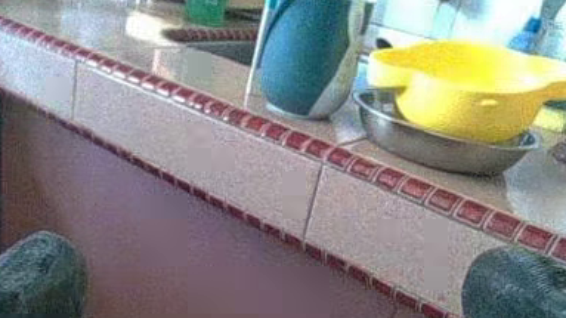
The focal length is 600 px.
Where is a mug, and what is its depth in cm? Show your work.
Pixel: (315, 31)
Opposite edges: (262, 43), (356, 62)
Size in pixels = √((356 - 262)² + (62 - 43)²) = 96 px
Physical size ≈ 7.6 cm
Depth = focal length · physical size / size in pixels = 600 · 7.6 / 96 = 47.5 cm
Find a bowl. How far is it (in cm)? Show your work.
Pixel: (466, 90)
Opposite edges: (368, 76), (545, 102)
Size in pixels = √((545 - 368)² + (102 - 76)²) = 179 px
Physical size ≈ 12.0 cm
Depth = focal length · physical size / size in pixels = 600 · 12.0 / 179 = 40.2 cm
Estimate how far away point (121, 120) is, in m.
0.550
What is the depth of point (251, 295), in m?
0.579
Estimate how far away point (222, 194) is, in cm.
49.4
